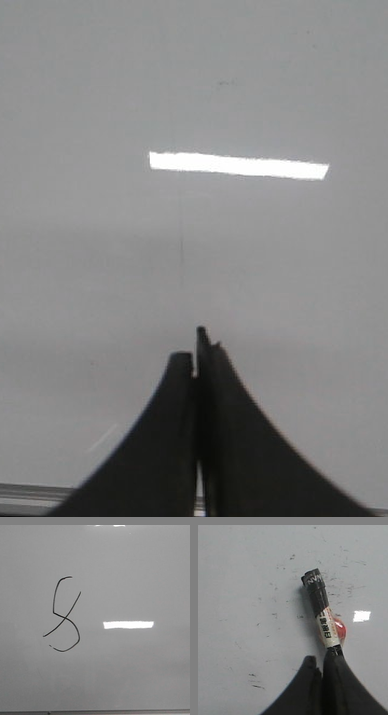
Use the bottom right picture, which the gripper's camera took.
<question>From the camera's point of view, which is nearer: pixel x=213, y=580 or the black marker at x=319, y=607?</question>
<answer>black marker at x=319, y=607</answer>
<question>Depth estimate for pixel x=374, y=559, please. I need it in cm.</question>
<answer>31.9</answer>
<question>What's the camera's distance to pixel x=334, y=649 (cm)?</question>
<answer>29.2</answer>
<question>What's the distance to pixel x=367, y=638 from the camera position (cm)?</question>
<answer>31.3</answer>
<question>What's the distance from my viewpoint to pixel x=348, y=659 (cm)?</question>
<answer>31.4</answer>
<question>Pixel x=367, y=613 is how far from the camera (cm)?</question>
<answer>31.6</answer>
